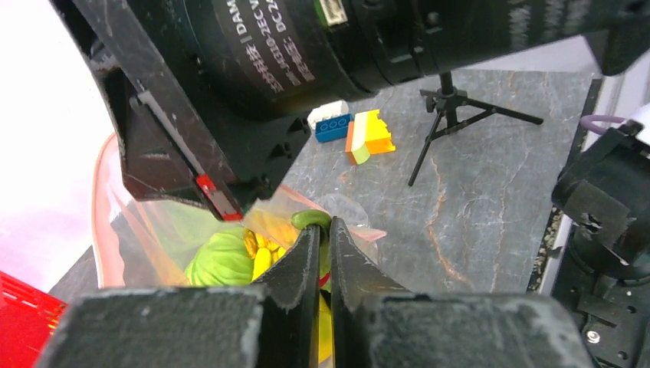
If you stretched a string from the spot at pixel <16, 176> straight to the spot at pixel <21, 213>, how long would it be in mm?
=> Approx. 66 millimetres
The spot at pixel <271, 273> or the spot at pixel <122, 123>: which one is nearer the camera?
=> The spot at pixel <271, 273>
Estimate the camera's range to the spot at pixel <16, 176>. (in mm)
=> Approx. 559 millimetres
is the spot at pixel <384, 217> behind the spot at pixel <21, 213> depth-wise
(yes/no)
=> No
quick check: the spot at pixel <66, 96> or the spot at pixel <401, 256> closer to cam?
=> The spot at pixel <401, 256>
